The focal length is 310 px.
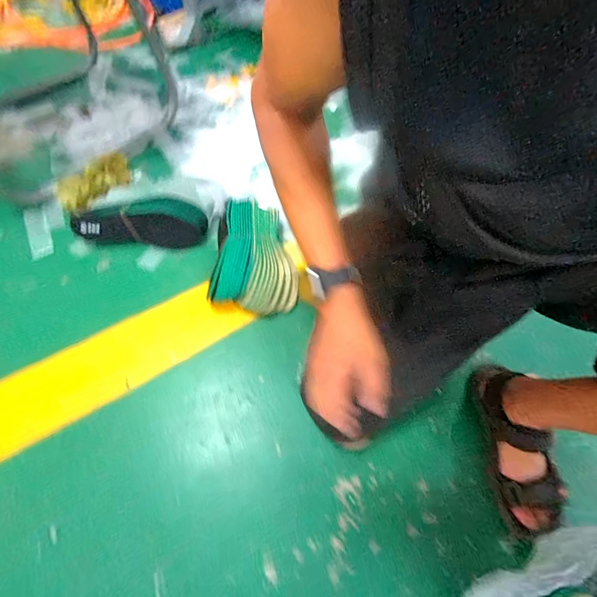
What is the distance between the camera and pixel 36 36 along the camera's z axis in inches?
44.84

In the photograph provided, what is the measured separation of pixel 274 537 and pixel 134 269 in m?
0.578

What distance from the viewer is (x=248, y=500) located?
521 mm

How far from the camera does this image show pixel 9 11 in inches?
48.87

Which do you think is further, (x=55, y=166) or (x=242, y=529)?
(x=55, y=166)

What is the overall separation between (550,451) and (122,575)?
69.0cm

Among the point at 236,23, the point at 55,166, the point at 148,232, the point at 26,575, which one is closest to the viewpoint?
the point at 26,575

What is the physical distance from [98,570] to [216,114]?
3.601 ft

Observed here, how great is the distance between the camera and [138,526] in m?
0.485

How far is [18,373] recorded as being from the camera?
0.549m

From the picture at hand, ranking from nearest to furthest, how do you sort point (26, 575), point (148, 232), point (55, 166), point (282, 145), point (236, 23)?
1. point (282, 145)
2. point (26, 575)
3. point (148, 232)
4. point (55, 166)
5. point (236, 23)

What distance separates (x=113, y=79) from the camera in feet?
3.444

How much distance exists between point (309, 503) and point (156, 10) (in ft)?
6.047

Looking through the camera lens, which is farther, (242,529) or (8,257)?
(8,257)

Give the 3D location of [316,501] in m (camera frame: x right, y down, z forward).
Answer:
(0.029, 0.330, 0.505)

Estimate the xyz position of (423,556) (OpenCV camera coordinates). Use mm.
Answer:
(186, 386, 464)

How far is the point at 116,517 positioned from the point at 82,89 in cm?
121.7

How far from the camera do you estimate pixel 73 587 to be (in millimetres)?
432

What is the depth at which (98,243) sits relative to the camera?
2.239 feet

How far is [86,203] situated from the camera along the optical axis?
693 millimetres

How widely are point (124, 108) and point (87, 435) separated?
3.123ft

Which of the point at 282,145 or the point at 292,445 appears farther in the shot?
the point at 292,445

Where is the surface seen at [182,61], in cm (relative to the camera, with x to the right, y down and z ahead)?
(-41.5, -84.6, 111.2)
